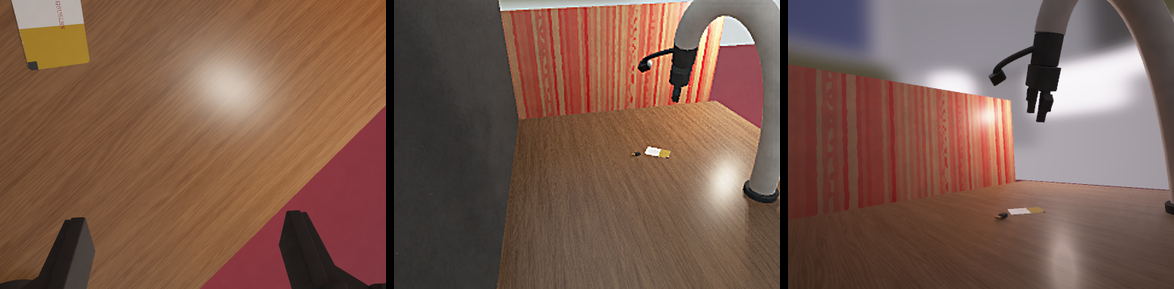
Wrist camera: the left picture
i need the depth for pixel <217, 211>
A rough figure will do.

52 cm.

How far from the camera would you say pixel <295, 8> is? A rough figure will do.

41 cm.

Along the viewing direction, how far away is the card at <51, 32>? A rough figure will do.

29 cm.

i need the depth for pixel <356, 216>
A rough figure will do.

235 cm.

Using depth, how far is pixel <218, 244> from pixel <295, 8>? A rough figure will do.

39 cm.

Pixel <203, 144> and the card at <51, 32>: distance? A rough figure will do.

23 cm.

